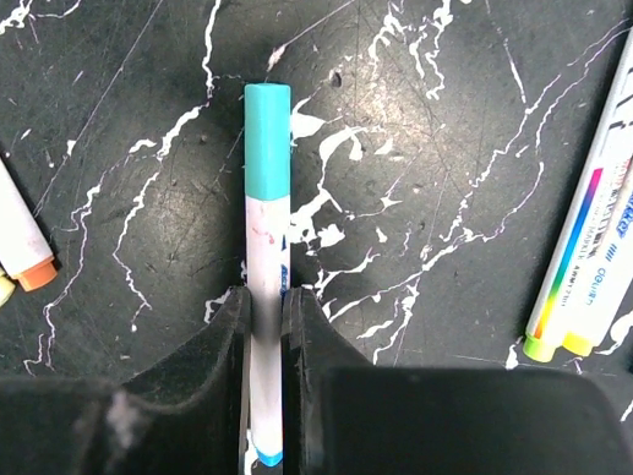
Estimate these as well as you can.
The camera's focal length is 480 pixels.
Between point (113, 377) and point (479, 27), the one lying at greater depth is point (113, 377).
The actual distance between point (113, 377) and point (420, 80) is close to 0.134 m.
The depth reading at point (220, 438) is 0.060 m.
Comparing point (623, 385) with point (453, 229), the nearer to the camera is point (453, 229).
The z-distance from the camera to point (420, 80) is 0.134 m.
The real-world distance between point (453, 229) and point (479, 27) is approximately 0.057 m.
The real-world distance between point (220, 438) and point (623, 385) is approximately 0.166 m.
